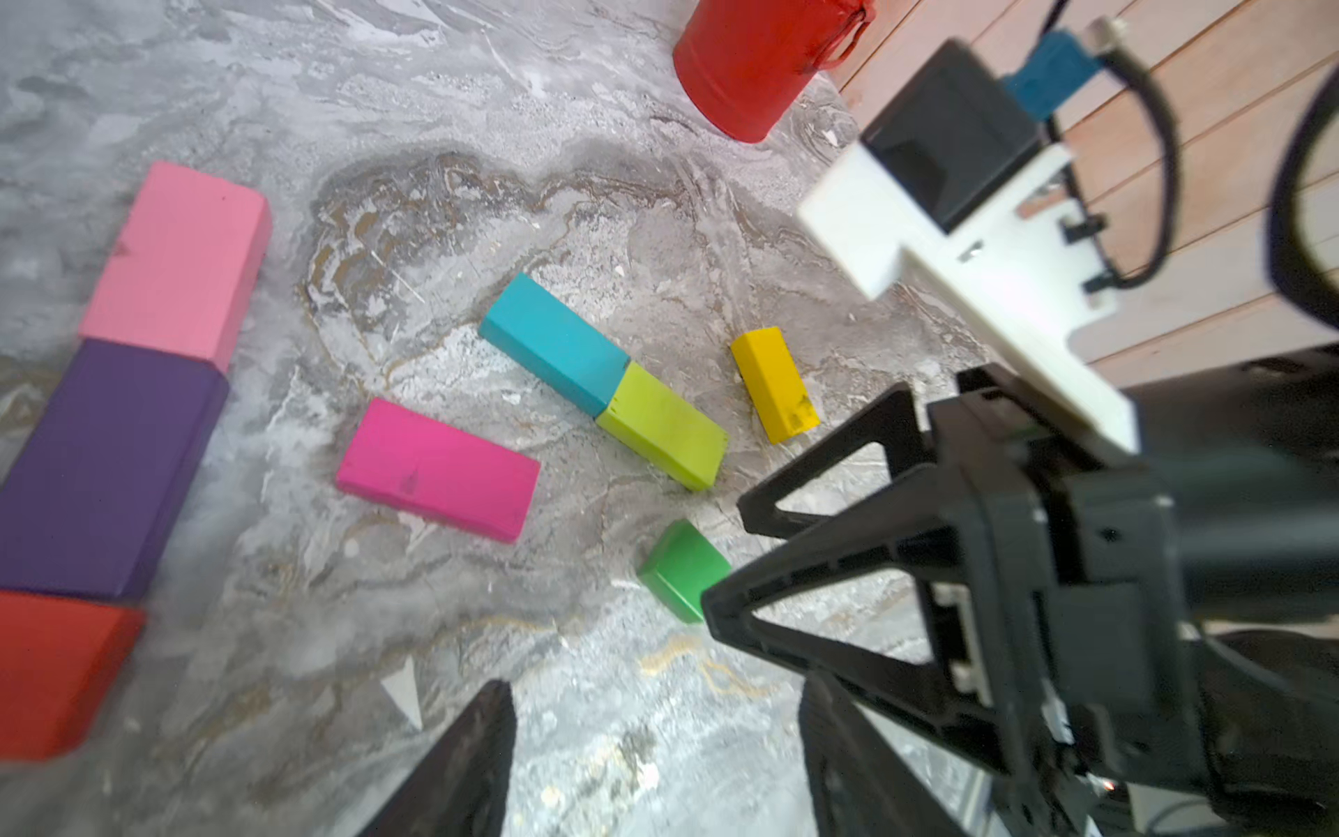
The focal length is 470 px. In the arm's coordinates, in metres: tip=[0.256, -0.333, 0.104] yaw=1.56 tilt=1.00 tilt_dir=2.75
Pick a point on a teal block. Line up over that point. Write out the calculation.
Teal block: at (532, 326)
Going straight down, the gripper lands at: (531, 679)
Offset right in the image ≈ -0.018 m
Offset up in the image ≈ 0.123 m
Image right, in the arm's axes = (cos(yaw), sin(yaw)) = (cos(1.56), sin(1.56)) = (0.011, 1.000)
Image up, in the arm's axes = (-sin(yaw), cos(yaw)) = (-1.000, 0.011)
Move = offset right × image right + offset up × image up = -0.018 × (0.011, 1.000) + 0.123 × (-1.000, 0.011) = (-0.123, -0.017) m
Goal = tip + move = (0.256, -0.333) + (-0.123, -0.017) = (0.133, -0.350) m
Length of the move = √((-0.123)² + (-0.017)²) = 0.124 m
Lined up before the move (within 0.02 m)? 0.124 ≥ 0.02, so no
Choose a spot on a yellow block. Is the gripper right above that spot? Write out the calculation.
Yellow block: at (778, 393)
Going straight down, the gripper lands at: (531, 679)
Offset right in the image ≈ 0.117 m
Offset up in the image ≈ 0.129 m
Image right, in the arm's axes = (cos(yaw), sin(yaw)) = (cos(1.56), sin(1.56)) = (0.011, 1.000)
Image up, in the arm's axes = (-sin(yaw), cos(yaw)) = (-1.000, 0.011)
Move = offset right × image right + offset up × image up = 0.117 × (0.011, 1.000) + 0.129 × (-1.000, 0.011) = (-0.128, 0.118) m
Goal = tip + move = (0.256, -0.333) + (-0.128, 0.118) = (0.128, -0.215) m
Length of the move = √((-0.128)² + 0.118²) = 0.174 m
Lined up (within 0.02 m)? 0.174 ≥ 0.02, so no
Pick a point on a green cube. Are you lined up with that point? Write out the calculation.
Green cube: at (685, 565)
Going straight down, the gripper lands at: (531, 679)
Offset right in the image ≈ 0.056 m
Offset up in the image ≈ 0.039 m
Image right, in the arm's axes = (cos(yaw), sin(yaw)) = (cos(1.56), sin(1.56)) = (0.011, 1.000)
Image up, in the arm's axes = (-sin(yaw), cos(yaw)) = (-1.000, 0.011)
Move = offset right × image right + offset up × image up = 0.056 × (0.011, 1.000) + 0.039 × (-1.000, 0.011) = (-0.038, 0.056) m
Goal = tip + move = (0.256, -0.333) + (-0.038, 0.056) = (0.218, -0.277) m
Length of the move = √((-0.038)² + 0.056²) = 0.068 m
Lined up (within 0.02 m)? 0.068 ≥ 0.02, so no
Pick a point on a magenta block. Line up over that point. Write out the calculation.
Magenta block: at (415, 466)
Going straight down, the gripper lands at: (531, 679)
Offset right in the image ≈ -0.050 m
Offset up in the image ≈ 0.060 m
Image right, in the arm's axes = (cos(yaw), sin(yaw)) = (cos(1.56), sin(1.56)) = (0.011, 1.000)
Image up, in the arm's axes = (-sin(yaw), cos(yaw)) = (-1.000, 0.011)
Move = offset right × image right + offset up × image up = -0.050 × (0.011, 1.000) + 0.060 × (-1.000, 0.011) = (-0.061, -0.049) m
Goal = tip + move = (0.256, -0.333) + (-0.061, -0.049) = (0.195, -0.382) m
Length of the move = √((-0.061)² + (-0.049)²) = 0.078 m
Lined up before the move (within 0.02 m)? 0.078 ≥ 0.02, so no
